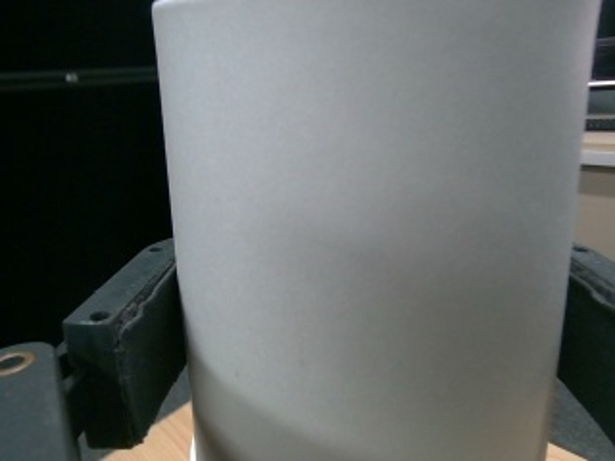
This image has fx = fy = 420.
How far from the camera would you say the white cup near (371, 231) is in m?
0.055 m from the camera.
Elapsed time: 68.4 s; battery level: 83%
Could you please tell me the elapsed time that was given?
68.4 s
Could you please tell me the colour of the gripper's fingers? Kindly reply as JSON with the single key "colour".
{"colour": "black"}
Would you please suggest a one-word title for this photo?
Grasp
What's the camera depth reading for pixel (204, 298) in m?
Its depth is about 0.069 m.
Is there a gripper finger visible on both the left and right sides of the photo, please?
Yes, on both sides.
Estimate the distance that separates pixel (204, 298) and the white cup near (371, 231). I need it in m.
Around 0.031 m.
